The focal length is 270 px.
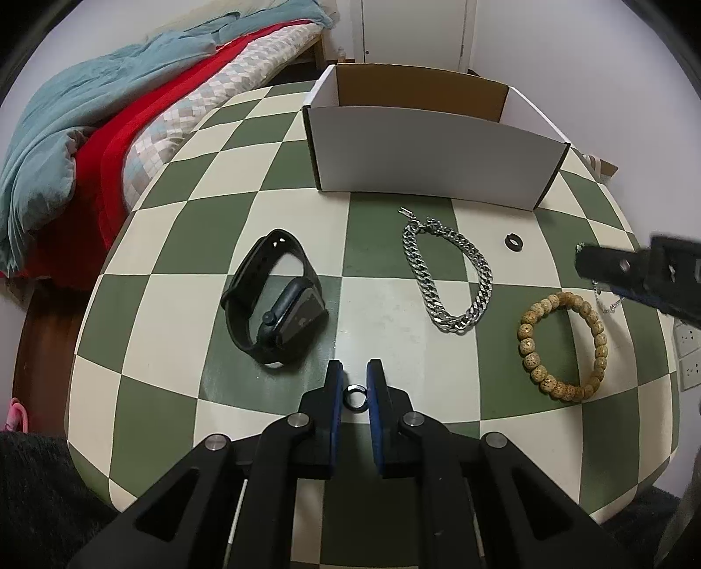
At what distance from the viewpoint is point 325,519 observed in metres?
0.094

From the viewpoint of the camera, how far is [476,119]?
12.0 cm

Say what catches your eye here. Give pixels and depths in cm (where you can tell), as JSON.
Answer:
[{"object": "black smartwatch", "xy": [276, 301]}, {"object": "white cardboard box", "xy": [434, 157], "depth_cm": 15.1}, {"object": "small black ring", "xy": [514, 242]}, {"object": "heavy silver curb-link chain", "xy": [451, 275]}, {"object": "table", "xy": [281, 174], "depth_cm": 20.2}, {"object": "small dark metal ring", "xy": [356, 398]}]

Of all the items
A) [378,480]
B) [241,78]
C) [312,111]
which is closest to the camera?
[378,480]

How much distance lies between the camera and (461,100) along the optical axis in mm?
196

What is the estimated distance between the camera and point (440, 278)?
0.150m

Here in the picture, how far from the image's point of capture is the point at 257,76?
479 millimetres

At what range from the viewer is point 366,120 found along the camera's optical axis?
13.2 cm

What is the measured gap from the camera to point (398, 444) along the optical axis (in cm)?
6.8

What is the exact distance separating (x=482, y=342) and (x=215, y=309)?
0.504ft

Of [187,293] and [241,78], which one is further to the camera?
[241,78]

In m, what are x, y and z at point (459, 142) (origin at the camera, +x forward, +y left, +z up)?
(0.137, -0.066, 0.095)

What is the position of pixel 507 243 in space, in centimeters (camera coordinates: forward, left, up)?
(15.9, -10.5, 3.6)

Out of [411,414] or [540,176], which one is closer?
[411,414]

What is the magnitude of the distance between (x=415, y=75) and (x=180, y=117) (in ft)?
1.255

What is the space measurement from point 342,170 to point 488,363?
5.94 inches

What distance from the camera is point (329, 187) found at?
0.184m

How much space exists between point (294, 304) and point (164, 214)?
18.6cm
